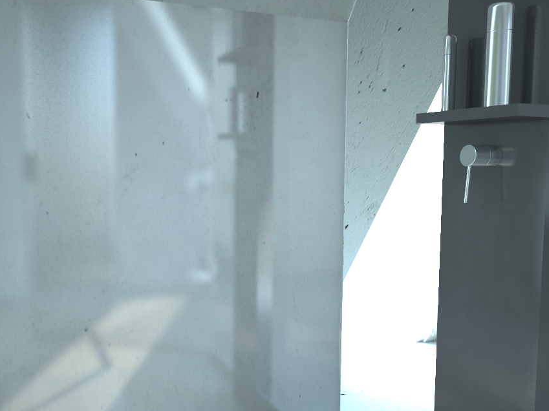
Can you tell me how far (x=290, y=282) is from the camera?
5.27 ft

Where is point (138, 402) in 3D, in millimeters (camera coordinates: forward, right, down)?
(1452, -347, 505)

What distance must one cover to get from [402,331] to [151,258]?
65 centimetres

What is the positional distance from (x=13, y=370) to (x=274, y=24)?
1.08 meters

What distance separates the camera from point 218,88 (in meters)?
1.47

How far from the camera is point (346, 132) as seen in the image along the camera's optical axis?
1.63 m

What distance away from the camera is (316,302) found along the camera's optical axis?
1.65 meters

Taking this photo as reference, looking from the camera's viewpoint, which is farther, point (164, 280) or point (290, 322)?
point (290, 322)

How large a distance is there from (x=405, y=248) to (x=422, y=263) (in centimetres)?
7

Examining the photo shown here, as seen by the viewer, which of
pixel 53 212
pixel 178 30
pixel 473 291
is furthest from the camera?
pixel 178 30

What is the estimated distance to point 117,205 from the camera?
1.39 metres

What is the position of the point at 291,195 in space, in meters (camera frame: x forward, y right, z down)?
(1.59, 0.05, -0.03)

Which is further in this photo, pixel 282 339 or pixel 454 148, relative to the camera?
pixel 282 339

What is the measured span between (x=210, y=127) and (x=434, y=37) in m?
0.58

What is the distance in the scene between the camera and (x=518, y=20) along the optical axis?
1.00 m

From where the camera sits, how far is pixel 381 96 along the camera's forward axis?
1.47m

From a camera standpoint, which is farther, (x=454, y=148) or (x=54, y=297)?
(x=54, y=297)

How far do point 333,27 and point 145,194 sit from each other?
0.69 m

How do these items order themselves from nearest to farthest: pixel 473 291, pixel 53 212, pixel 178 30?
1. pixel 473 291
2. pixel 53 212
3. pixel 178 30

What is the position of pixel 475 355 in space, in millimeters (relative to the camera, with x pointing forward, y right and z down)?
(1112, 386, 288)

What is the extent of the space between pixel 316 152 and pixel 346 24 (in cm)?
37

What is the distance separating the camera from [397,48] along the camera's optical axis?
141cm

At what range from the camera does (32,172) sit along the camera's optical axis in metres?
1.30
